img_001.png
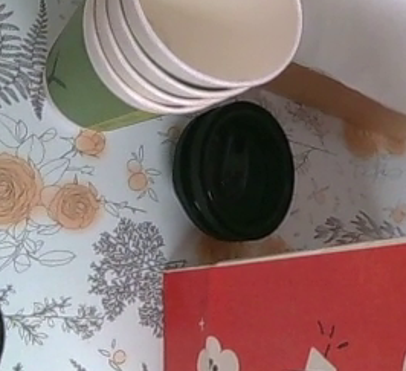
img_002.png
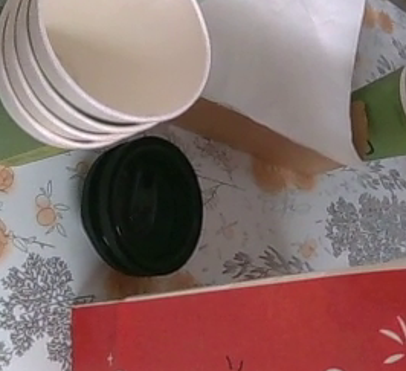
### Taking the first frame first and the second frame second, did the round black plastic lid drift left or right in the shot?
left

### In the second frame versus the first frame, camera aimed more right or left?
right

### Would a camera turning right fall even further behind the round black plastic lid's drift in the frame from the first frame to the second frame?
yes

